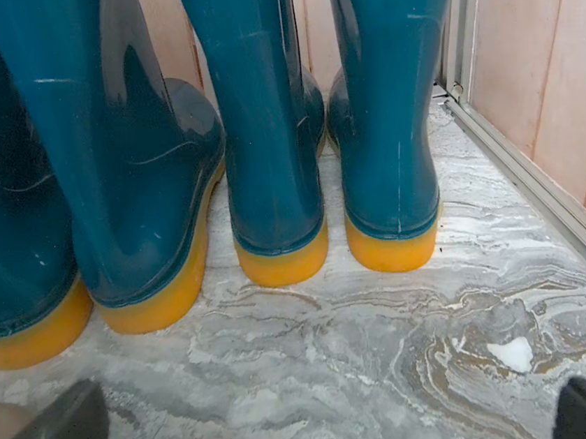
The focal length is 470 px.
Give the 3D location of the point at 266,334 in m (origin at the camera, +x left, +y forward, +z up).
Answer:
(0.013, 0.276, -0.057)

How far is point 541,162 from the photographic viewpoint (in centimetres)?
41.6

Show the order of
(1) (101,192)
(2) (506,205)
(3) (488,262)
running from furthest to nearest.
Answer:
(2) (506,205) → (3) (488,262) → (1) (101,192)

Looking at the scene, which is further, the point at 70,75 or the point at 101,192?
the point at 101,192

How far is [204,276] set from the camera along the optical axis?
315 mm

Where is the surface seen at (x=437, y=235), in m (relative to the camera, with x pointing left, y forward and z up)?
(-0.098, 0.314, -0.009)

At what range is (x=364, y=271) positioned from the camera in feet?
0.975

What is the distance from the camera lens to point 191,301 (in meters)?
0.294

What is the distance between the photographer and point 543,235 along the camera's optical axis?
30.0 cm

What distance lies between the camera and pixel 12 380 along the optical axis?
281 mm

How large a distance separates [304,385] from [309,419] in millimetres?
17

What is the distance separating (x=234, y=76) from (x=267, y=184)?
62 mm

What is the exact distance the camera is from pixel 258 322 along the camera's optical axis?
0.282 meters

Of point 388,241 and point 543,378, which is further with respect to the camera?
point 388,241

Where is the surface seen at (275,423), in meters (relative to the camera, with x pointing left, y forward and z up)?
(0.007, 0.239, -0.087)

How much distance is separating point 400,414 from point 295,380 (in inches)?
2.13

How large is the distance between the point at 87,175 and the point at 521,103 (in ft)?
1.264

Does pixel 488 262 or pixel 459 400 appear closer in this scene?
pixel 459 400

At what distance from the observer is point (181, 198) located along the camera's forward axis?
28.4 centimetres

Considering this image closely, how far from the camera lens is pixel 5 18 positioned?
16.5cm

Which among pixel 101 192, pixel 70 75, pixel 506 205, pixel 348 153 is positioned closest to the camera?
pixel 70 75

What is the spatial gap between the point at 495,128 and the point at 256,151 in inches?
12.52

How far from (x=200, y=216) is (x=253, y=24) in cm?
15.1
